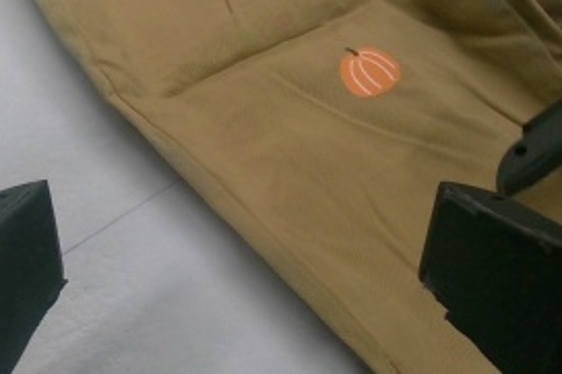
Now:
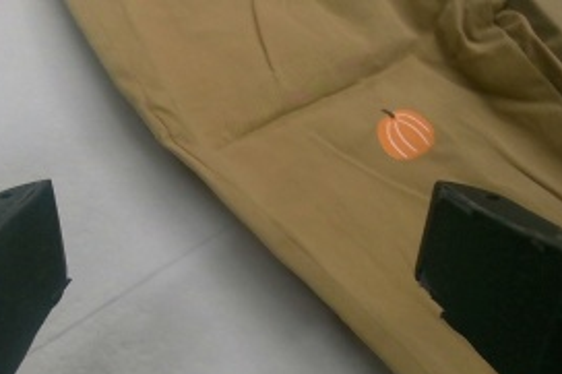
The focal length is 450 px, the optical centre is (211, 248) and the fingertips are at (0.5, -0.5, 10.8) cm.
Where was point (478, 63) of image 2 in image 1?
[447, 1]
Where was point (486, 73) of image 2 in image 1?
[454, 8]
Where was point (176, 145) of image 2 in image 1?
[121, 100]
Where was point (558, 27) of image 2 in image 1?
out of view
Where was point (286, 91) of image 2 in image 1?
[246, 33]
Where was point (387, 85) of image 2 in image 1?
[352, 27]
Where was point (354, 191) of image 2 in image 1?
[316, 129]
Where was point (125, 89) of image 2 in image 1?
[70, 46]
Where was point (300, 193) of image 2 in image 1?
[260, 133]
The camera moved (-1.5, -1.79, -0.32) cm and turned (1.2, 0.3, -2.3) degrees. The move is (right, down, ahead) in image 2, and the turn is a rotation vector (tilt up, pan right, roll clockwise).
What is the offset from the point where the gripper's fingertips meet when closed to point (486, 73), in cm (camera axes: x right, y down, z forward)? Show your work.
Match in image 1: (454, 8)
Lens distortion: small
Without the rotation = (454, 8) rotated by (-1.2, -0.3, 2.3) degrees = (458, 30)
Disparity in y = 30 - 73 = -43 px
Pixels from centre = 30 - 248 = -218 px
Depth = (focal length · move down - pixels from centre · move ahead) / disparity = (450 · (-1.79) - (-218) · (-0.32)) / (-43) = (-805.5 - 69.76) / (-43) = -875.26 / (-43) = 20.4 cm
Right of the camera = (x - centre x) · depth / focal length = (486 - 211) · 20.4 / 450 = 12.5 cm
Down from the camera = (y - centre y) · depth / focal length = (73 - 248) · 20.4 / 450 = -7.9 cm
Offset = (right, down, depth) - fingertips = (12.5, -7.9, 20.4) - (0.5, -0.5, 10.8) = (12.0, -7.4, 9.6) cm
If I closed now, would that point be between the fingertips? no
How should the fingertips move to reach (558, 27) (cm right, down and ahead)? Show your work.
Match in image 1: out of view, so can't triangulate
Estimated depth ≈ 18.9 cm
Right of the camera ≈ 14.8 cm
Down from the camera ≈ -9.4 cm
Offset = (right, down, depth) - fingertips = (14.8, -9.4, 18.9) - (0.5, -0.5, 10.8) = (14.3, -8.9, 8.1) cm
If I closed now, would that point be between the fingertips? no
